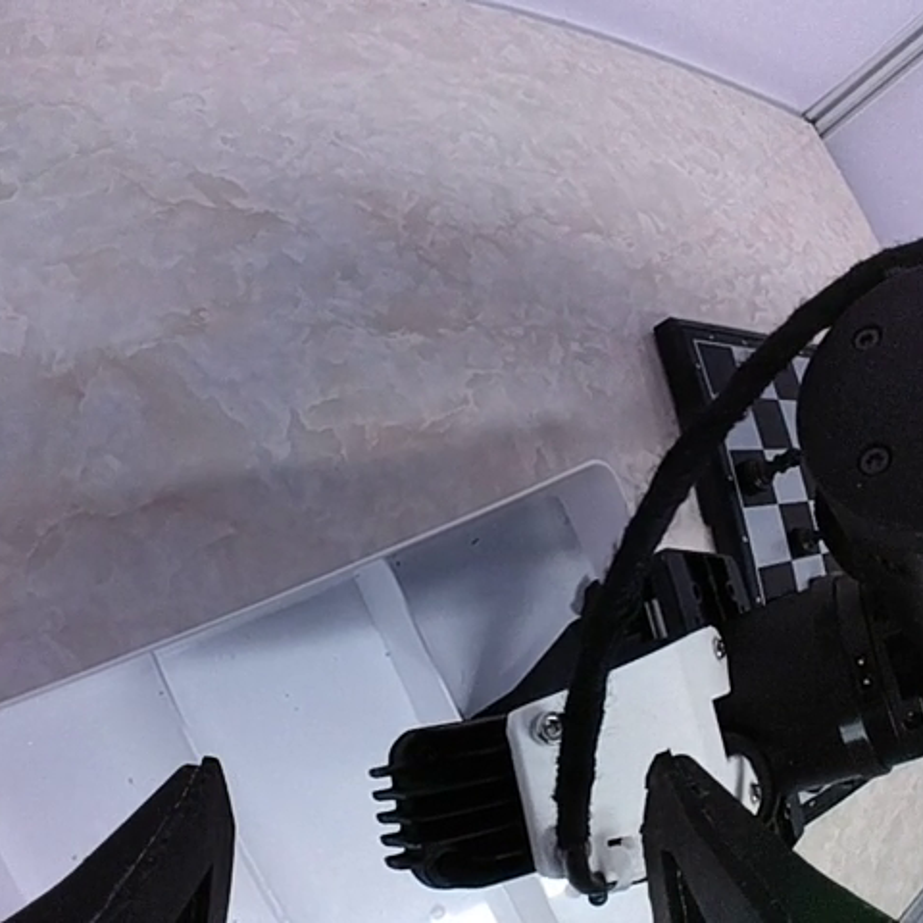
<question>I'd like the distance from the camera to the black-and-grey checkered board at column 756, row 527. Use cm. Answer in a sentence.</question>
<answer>The distance between the lens and the black-and-grey checkered board at column 756, row 527 is 32.2 centimeters.</answer>
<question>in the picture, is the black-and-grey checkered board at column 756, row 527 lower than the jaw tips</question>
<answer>No.</answer>
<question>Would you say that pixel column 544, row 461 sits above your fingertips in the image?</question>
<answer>Yes.</answer>
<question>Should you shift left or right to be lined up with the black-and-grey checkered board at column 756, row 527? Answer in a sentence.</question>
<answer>Relative to my fingers, the black-and-grey checkered board at column 756, row 527 is on my right.</answer>
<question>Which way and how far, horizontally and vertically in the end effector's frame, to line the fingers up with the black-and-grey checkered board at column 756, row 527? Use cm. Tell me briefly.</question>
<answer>Move 16.9 centimeters to the right and 8.4 centimeters down.</answer>
